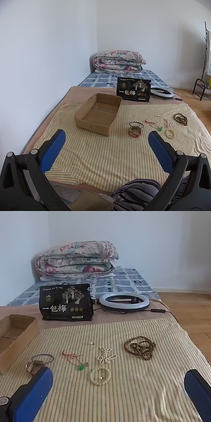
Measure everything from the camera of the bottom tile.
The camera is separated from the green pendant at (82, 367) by 42.6 cm.
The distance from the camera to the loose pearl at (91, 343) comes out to 51.8 cm.
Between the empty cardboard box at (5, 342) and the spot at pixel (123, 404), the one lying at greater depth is the empty cardboard box at (5, 342).
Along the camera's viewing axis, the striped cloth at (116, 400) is 32.5 cm out.
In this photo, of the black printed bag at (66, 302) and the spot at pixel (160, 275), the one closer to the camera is the black printed bag at (66, 302).
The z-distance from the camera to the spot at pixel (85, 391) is 35.1 cm.
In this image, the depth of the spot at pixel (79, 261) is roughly 133.9 cm.
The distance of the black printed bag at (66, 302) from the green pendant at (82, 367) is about 32.3 cm.
